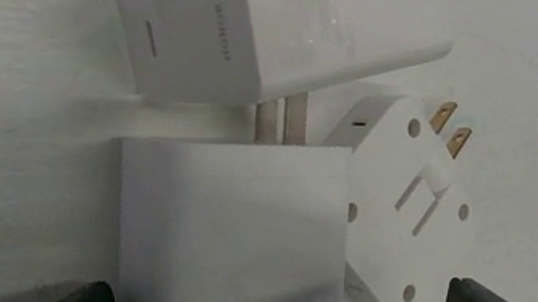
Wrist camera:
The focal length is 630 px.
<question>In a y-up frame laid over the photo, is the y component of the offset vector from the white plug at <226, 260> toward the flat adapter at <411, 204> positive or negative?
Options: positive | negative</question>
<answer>positive</answer>
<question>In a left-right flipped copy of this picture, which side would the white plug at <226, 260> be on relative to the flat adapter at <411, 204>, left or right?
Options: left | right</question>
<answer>right</answer>
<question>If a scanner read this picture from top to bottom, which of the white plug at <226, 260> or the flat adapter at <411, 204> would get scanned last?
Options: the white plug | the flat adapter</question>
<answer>the white plug</answer>
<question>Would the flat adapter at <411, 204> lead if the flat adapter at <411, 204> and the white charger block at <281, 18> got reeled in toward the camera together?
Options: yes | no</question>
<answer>no</answer>
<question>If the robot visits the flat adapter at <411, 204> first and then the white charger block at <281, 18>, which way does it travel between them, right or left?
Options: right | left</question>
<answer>left</answer>
